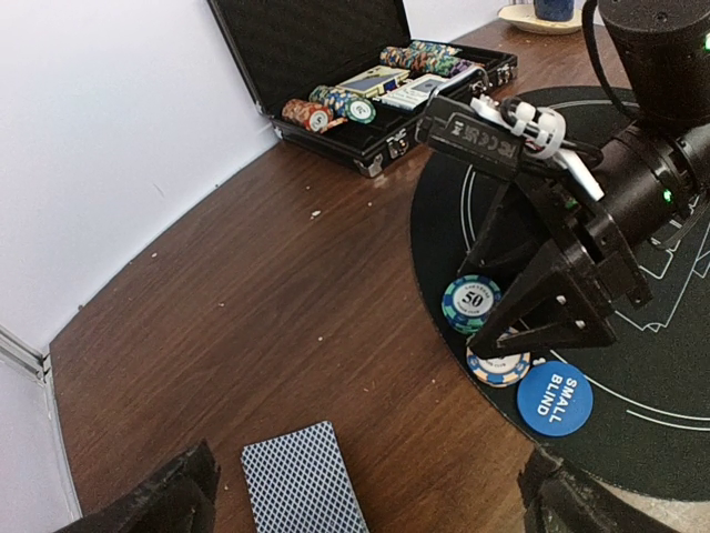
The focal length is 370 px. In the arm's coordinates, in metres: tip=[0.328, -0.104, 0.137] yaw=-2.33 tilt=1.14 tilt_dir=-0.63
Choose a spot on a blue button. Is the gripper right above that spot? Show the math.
Blue button: pixel (556, 399)
Going straight down, the gripper lands at: (425, 505)
Gap right in the picture: about 0.084 m
Gap up in the picture: about 0.052 m
Picture right, in the arm's axes = (cos(yaw), sin(yaw)) = (cos(-2.33), sin(-2.33)) = (-0.688, -0.725)
Picture up, in the arm's axes = (-sin(yaw), cos(yaw)) = (0.725, -0.688)
Move = gap right * picture right + gap up * picture up = 0.084 * (-0.688, -0.725) + 0.052 * (0.725, -0.688) = (-0.020, -0.097) m
Target = tip + move = (0.328, -0.104) + (-0.020, -0.097) = (0.308, -0.201) m
Distance to move = sqrt((-0.020)^2 + (-0.097)^2) = 0.099 m
Lined up (within 0.02 m)? 0.099 >= 0.02, so no
